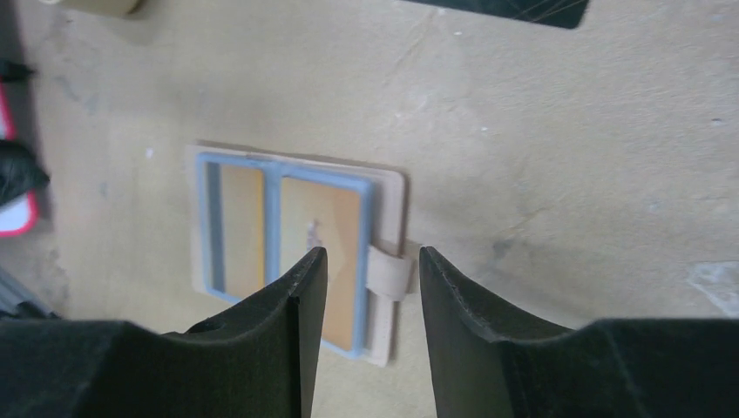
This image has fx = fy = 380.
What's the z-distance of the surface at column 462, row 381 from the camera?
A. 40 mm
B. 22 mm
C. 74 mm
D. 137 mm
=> C
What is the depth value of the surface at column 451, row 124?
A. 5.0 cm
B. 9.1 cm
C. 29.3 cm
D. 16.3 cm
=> D
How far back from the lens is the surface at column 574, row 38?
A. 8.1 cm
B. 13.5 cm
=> B
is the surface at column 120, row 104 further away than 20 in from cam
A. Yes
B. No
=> B
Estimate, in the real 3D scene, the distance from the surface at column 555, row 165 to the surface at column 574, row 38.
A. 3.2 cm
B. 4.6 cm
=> B
